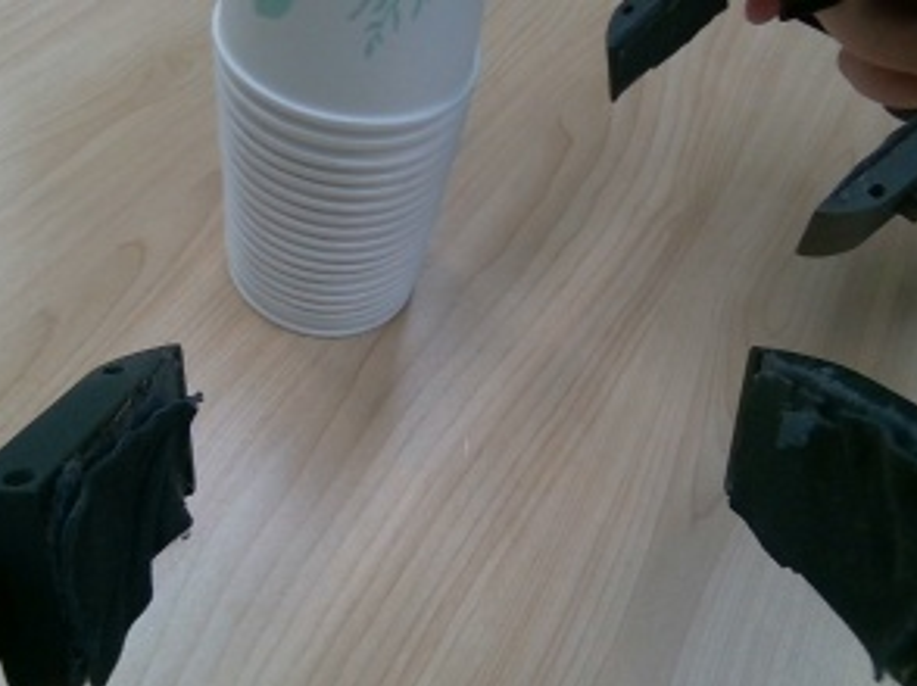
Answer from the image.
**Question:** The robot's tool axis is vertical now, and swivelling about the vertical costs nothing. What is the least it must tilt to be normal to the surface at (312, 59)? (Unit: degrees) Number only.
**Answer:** 85

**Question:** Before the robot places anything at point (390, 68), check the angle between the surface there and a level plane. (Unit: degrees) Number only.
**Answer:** 82

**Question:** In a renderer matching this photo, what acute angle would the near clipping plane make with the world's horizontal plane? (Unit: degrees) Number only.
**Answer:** 36

